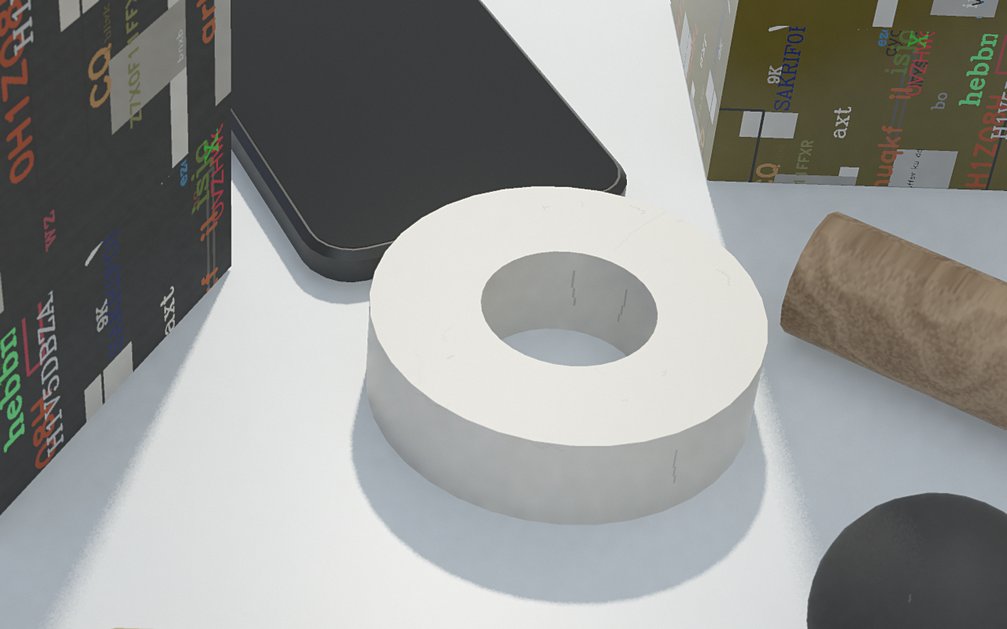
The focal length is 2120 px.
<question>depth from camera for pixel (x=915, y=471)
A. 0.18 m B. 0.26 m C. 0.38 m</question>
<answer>C</answer>
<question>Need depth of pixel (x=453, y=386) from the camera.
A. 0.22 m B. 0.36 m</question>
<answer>B</answer>
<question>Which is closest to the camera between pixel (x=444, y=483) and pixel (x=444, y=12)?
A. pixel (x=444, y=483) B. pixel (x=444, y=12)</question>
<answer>A</answer>
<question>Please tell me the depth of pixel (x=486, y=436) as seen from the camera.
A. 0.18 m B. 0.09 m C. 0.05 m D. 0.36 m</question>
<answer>D</answer>
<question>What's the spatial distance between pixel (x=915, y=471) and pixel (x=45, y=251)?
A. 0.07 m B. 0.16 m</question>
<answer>B</answer>
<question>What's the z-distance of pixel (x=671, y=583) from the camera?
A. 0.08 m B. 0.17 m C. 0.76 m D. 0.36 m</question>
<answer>D</answer>
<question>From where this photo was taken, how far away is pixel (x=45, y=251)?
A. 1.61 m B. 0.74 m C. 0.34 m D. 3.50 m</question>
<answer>C</answer>
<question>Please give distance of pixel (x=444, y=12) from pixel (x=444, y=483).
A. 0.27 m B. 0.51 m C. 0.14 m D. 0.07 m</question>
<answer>C</answer>
